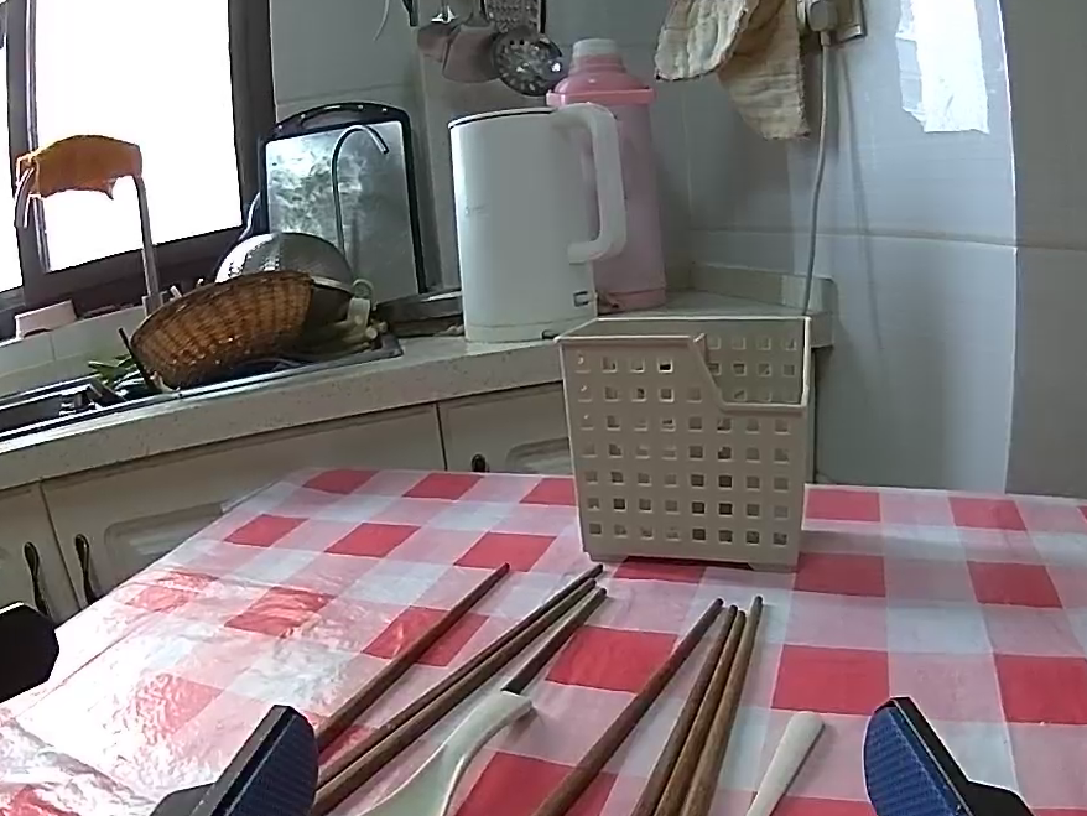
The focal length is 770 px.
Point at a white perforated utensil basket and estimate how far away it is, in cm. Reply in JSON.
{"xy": [688, 419], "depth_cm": 45.0}
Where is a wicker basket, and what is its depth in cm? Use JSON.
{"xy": [234, 323], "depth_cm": 72.3}
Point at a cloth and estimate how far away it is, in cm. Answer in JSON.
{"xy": [744, 39], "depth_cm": 74.5}
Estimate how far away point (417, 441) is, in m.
0.785
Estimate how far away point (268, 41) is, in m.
1.091
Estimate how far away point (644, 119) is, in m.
0.888
